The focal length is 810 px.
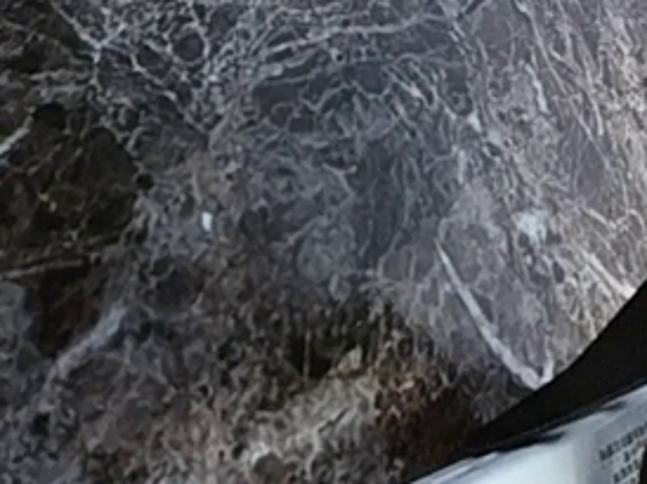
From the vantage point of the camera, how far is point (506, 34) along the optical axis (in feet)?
0.767

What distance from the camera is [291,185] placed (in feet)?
0.539

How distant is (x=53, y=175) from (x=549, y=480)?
0.106 metres

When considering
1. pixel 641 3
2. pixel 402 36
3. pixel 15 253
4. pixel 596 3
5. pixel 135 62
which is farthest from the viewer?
pixel 641 3

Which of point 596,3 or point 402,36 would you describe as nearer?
point 402,36

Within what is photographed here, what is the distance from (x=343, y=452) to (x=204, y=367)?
0.110 ft

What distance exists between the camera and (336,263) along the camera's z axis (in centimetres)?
16.5

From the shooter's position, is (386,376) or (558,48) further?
(558,48)

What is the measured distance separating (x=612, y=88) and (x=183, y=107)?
0.172 metres

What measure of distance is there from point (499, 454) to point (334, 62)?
0.093 metres

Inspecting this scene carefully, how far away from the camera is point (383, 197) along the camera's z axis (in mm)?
179

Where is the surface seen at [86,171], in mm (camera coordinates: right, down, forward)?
(-41, -12, 137)

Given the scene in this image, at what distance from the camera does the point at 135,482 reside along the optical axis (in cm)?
12.5

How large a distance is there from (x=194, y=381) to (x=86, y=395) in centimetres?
2.0

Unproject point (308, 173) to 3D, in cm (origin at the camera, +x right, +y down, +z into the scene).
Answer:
(-0.3, -1.4, 16.8)

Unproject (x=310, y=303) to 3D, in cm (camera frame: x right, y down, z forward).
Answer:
(-0.3, 1.2, 15.8)

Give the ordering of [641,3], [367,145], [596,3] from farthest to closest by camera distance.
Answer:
[641,3]
[596,3]
[367,145]

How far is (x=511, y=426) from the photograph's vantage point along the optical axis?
0.517 feet

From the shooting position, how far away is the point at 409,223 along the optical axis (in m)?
0.182

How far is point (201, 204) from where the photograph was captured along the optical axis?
0.150 metres

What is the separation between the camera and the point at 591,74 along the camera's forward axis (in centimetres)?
26.0

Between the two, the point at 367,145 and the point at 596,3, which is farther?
the point at 596,3

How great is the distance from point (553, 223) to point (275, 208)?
0.094 metres
